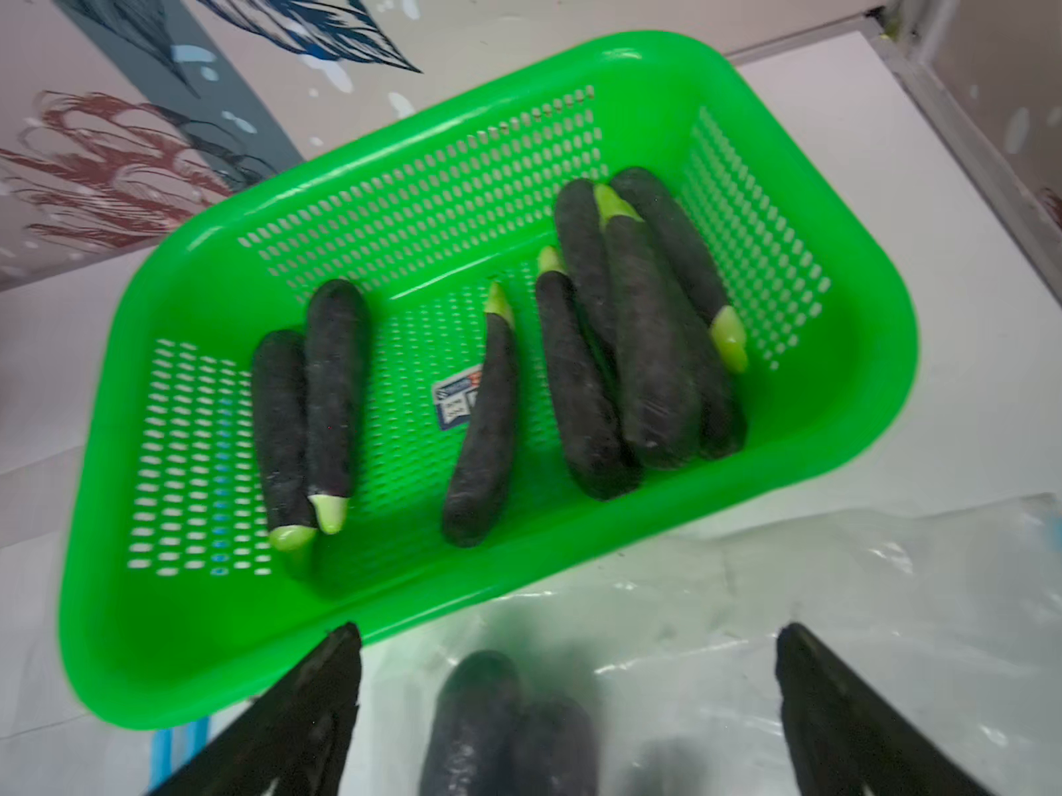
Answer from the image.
Query: Give me the range from the camera to the green basket @ [420, 211].
Result: 0.303 metres.
Query: What would a ruler say the green basket @ [420, 211] is, lengthwise?
Result: 0.373 metres.
